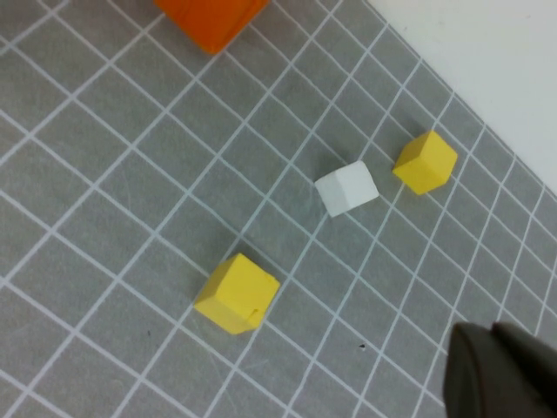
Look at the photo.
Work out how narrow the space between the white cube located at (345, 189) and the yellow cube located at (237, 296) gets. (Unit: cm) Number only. 10
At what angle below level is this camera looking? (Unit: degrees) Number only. 55
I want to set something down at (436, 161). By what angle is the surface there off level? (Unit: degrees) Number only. 1
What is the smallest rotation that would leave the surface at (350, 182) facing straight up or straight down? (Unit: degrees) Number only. 1
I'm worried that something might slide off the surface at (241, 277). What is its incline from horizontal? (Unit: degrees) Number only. 1
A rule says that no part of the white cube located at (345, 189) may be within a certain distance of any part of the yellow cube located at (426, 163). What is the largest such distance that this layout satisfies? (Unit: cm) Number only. 5
